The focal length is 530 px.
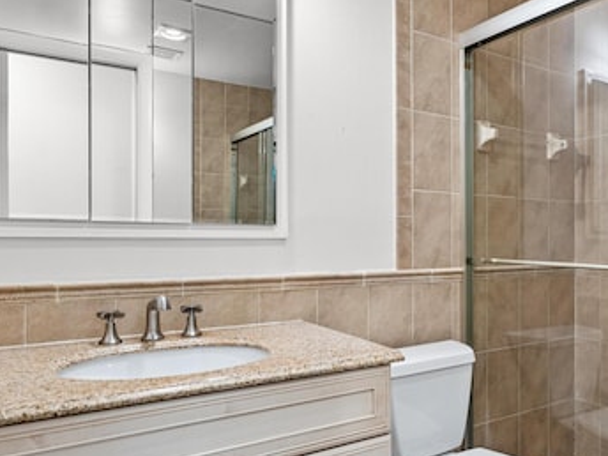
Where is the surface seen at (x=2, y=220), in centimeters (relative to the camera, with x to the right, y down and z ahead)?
(-72, -2, 145)

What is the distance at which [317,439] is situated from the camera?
1211 mm

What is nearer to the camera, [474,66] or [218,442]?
[218,442]

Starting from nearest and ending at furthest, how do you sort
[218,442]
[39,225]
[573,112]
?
[218,442], [39,225], [573,112]

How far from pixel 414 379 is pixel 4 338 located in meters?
1.12

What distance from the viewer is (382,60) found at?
1924 mm

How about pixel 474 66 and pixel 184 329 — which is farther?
pixel 474 66

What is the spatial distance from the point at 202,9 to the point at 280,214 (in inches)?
25.9

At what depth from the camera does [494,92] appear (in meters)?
2.03

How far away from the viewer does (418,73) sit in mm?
1993

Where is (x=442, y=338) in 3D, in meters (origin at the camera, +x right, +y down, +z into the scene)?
(0.54, 0.43, 2.02)

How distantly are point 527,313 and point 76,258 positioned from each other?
155 centimetres

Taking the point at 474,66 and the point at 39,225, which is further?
the point at 474,66

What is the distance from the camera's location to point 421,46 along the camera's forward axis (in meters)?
2.00

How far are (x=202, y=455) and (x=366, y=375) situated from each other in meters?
0.40

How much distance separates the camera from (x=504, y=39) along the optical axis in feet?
6.40

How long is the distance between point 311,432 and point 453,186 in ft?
3.96

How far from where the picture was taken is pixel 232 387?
3.64 feet

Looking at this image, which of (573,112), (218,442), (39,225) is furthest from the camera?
(573,112)

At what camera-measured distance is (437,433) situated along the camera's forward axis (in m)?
1.72

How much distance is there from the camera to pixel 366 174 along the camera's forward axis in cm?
189

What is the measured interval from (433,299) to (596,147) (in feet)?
2.67

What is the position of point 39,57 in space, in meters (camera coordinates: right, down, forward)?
(-0.66, -0.44, 1.49)
